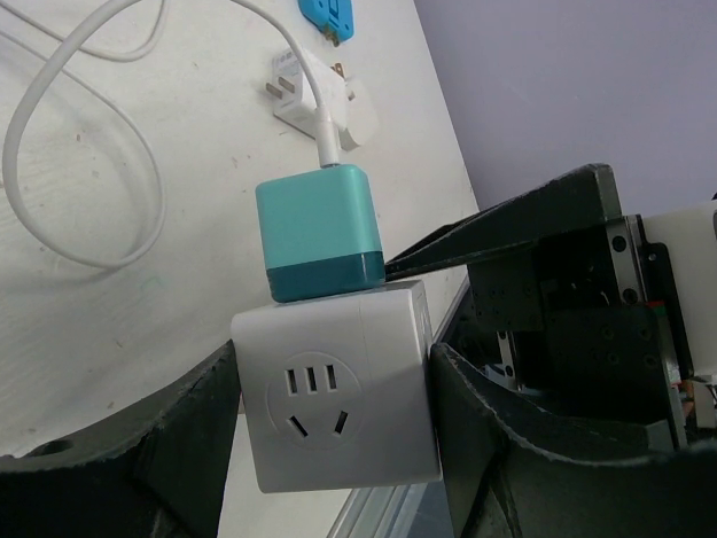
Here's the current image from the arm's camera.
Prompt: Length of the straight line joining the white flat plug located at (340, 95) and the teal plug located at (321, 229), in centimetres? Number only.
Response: 25.7

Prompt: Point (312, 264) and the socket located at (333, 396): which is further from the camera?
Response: point (312, 264)

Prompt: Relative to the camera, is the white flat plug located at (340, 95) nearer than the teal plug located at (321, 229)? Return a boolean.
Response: false

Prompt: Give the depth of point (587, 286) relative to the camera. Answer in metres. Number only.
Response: 0.175

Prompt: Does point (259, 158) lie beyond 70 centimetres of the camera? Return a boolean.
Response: false

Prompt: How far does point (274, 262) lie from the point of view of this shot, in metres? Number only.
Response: 0.158

